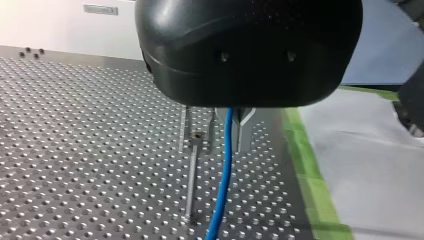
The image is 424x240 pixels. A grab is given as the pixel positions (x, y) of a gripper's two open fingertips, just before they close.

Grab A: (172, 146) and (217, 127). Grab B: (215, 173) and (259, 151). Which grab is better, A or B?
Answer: A

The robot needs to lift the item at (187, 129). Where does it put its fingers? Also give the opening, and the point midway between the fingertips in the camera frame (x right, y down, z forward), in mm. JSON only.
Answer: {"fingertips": [[174, 135], [220, 138]], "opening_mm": 45, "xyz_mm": [-18, 7, 298]}

